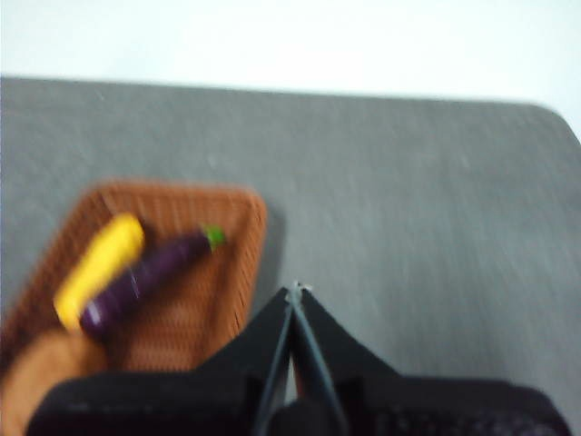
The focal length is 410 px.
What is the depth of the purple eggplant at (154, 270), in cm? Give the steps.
Real size ≈ 15.0 cm
Edge pixels: (83, 327), (212, 226)
Apparent size = √((212 - 83)² + (327 - 226)²) = 164 px
Distance from the camera = focal length · real size / apparent size = 410 · 15.0 / 164 = 37.5 cm
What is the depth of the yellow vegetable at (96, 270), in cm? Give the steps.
Real size ≈ 11.2 cm
Edge pixels: (58, 316), (138, 221)
Apparent size = √((138 - 58)² + (316 - 221)²) = 124 px
Distance from the camera = focal length · real size / apparent size = 410 · 11.2 / 124 = 37.0 cm
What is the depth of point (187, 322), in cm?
37.6
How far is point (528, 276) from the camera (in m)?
0.45
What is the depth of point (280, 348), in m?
0.09
